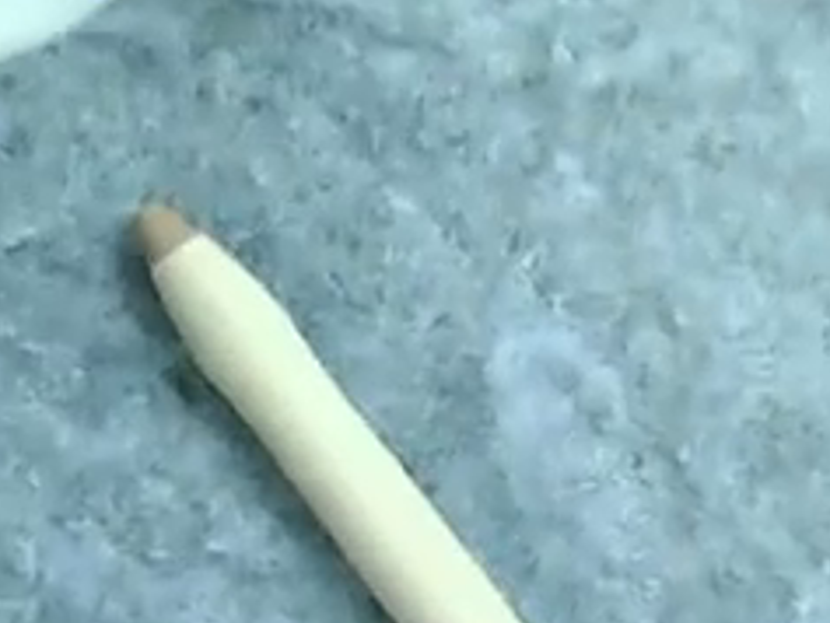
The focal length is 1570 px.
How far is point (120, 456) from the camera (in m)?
0.18
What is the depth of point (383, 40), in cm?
18.0
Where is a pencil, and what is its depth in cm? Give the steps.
Position in the image: (365, 519)
Edges: (360, 575), (438, 516)
Size in the image = √((438 − 360)² + (575 − 516)²) = 98 px
True size ≈ 1.1 cm
Distance = focal length × true size ÷ size in the image = 1570 × 1.1 ÷ 98 = 17.6 cm
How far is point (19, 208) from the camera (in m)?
0.18
